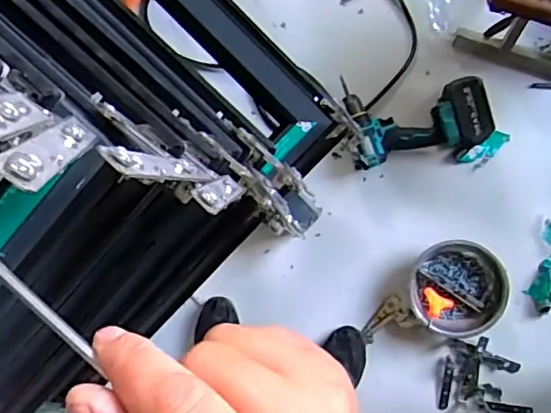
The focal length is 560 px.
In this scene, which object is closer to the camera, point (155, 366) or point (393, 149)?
point (155, 366)

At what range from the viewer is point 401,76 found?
3.493 feet

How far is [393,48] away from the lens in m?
1.059

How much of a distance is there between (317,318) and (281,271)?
0.121 metres

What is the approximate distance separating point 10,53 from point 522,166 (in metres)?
0.944

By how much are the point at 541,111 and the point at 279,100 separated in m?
0.536

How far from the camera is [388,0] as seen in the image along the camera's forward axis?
1.055 m

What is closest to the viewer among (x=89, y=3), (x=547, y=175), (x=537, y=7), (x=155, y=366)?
(x=155, y=366)

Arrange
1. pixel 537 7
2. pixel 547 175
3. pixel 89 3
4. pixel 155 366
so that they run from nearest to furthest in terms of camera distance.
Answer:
1. pixel 155 366
2. pixel 89 3
3. pixel 537 7
4. pixel 547 175

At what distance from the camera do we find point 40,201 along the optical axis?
363mm

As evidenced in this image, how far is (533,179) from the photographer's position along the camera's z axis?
3.431 ft

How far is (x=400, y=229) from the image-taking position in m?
1.092

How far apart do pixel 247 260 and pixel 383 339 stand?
1.048 ft

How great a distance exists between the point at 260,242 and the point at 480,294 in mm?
448

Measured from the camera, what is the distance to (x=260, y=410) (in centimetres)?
17.4

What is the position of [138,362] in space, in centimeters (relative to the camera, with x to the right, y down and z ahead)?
(-4.4, 5.0, 18.2)

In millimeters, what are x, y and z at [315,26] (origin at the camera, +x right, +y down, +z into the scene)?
(77, -351, 1079)

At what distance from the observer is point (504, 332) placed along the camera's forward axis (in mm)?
1065

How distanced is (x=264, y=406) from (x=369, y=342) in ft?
3.244

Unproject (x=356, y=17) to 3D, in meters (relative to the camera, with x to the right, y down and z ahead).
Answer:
(0.157, -0.365, 1.065)

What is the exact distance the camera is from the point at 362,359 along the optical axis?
1.110m
